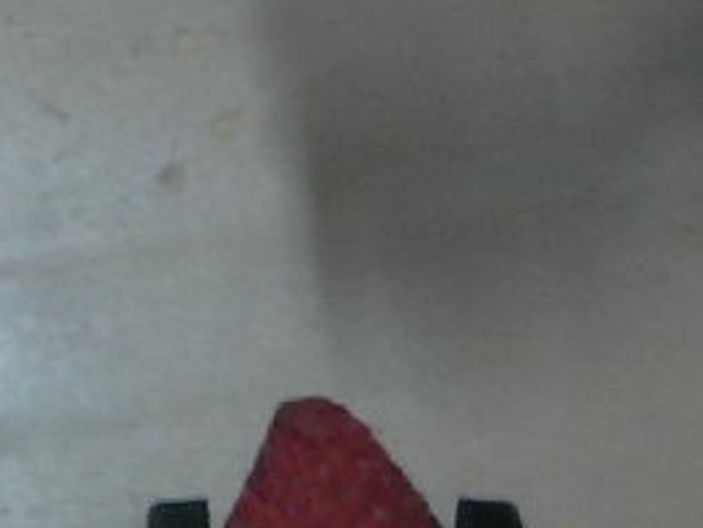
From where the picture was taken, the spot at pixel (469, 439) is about twenty-two centimetres away.
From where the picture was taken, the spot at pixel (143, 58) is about nineteen centimetres away.
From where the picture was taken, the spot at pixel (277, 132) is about twenty centimetres away.
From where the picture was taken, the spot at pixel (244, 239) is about twenty centimetres away.
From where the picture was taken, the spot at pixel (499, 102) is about twenty centimetres away.
